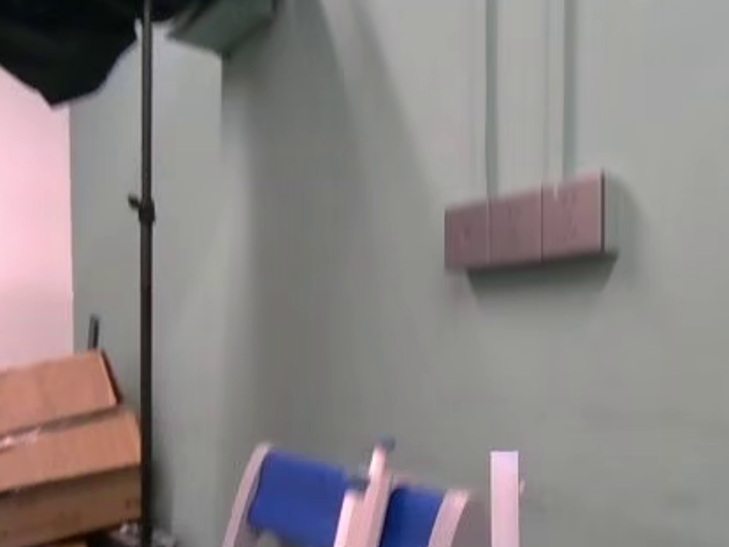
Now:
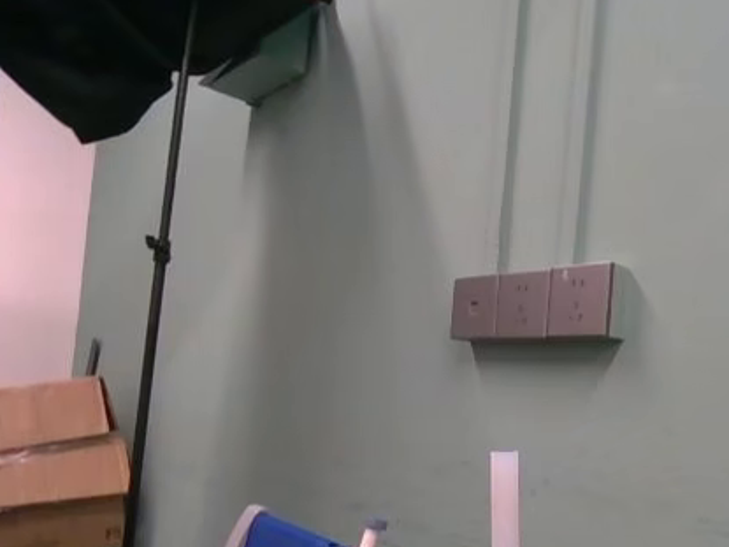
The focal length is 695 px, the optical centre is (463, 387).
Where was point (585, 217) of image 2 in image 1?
[572, 130]
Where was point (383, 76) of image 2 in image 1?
[353, 8]
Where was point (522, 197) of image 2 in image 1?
[506, 118]
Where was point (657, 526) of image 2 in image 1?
[667, 435]
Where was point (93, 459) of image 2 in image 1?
[104, 432]
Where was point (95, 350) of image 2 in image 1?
[94, 327]
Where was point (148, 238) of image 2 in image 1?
[131, 199]
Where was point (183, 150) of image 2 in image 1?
[158, 110]
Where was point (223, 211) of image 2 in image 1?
[205, 169]
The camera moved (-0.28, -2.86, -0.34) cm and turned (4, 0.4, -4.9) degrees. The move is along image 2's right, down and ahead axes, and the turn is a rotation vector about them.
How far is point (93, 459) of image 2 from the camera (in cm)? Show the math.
Match in image 1: (104, 432)
Lens distortion: small
Corrected for the turn = (104, 432) rotated by (-4, -0.4, 4.9) degrees = (91, 450)
Parallax in y = 450 - 459 = -9 px, too small to triangulate
Depth by eye: about 171.9 cm
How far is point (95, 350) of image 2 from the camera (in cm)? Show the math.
Match in image 1: (94, 327)
Lens distortion: small
Corrected for the turn = (94, 327) rotated by (-4, -0.4, 4.9) degrees = (94, 344)
Parallax in y = 344 - 350 = -6 px, too small to triangulate
Depth by eye: about 219.1 cm
